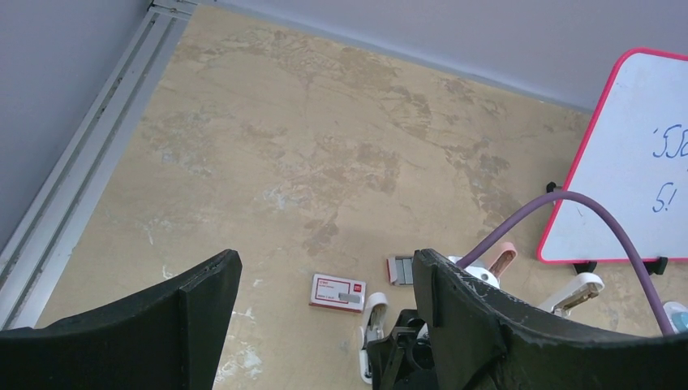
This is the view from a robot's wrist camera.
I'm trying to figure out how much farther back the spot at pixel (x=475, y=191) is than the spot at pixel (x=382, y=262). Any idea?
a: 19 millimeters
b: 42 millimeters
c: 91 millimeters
c
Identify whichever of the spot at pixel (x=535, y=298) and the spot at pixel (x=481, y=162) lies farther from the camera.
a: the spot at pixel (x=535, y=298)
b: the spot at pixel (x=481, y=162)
b
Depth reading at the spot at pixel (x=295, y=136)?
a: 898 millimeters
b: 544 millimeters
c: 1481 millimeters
b
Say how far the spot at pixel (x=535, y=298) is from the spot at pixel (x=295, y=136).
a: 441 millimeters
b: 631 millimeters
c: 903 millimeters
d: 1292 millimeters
a
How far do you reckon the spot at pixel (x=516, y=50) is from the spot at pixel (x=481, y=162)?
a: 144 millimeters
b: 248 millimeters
b
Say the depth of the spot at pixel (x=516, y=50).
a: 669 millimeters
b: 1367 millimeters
a
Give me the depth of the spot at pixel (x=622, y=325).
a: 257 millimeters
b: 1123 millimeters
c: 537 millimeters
c
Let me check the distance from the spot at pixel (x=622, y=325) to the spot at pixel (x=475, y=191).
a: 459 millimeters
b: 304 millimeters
b
